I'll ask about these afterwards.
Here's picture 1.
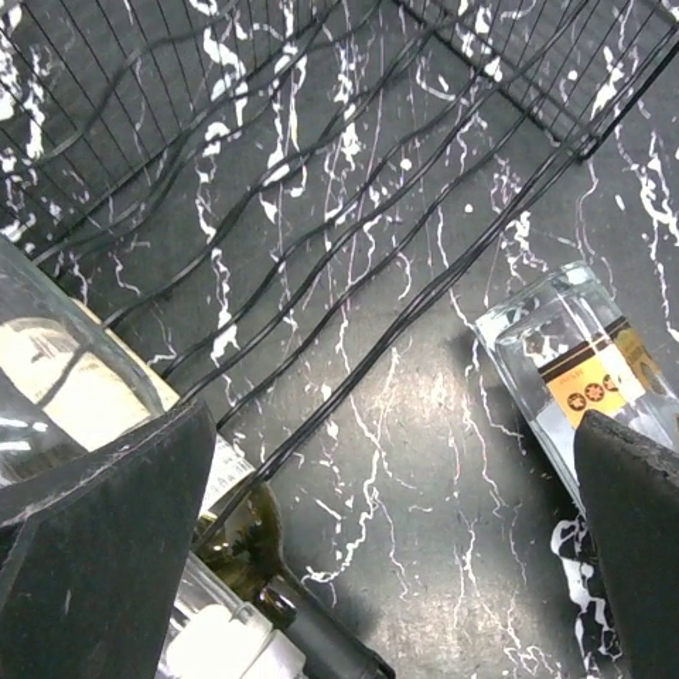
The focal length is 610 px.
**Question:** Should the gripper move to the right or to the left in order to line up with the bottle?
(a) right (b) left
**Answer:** a

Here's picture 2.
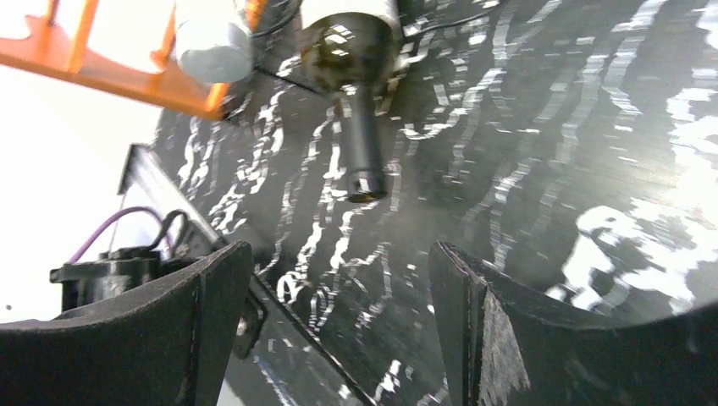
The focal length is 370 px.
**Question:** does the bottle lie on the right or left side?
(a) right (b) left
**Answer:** b

